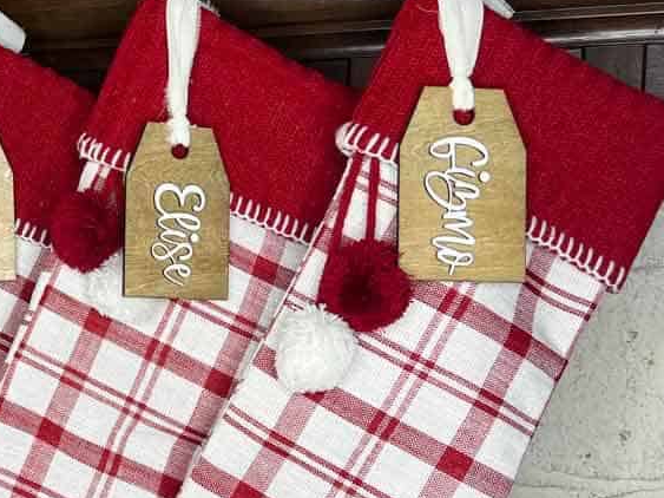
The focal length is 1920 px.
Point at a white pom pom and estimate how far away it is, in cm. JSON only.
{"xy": [314, 349], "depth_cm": 107.2}
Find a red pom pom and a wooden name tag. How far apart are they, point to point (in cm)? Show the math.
Red pom pom: at (365, 286), depth ≈ 107.8 cm
Wooden name tag: at (462, 192), depth ≈ 107.7 cm
Gap in the image plane ≈ 7.6 cm
Depth gap = 107.8 − 107.7 = 0.1 cm
Distance = √(gap in the image plane² + depth gap²) = √(7.6² + 0.1²) = 7.6 cm
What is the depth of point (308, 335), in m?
1.07
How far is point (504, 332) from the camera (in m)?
1.09
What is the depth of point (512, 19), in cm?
111.2
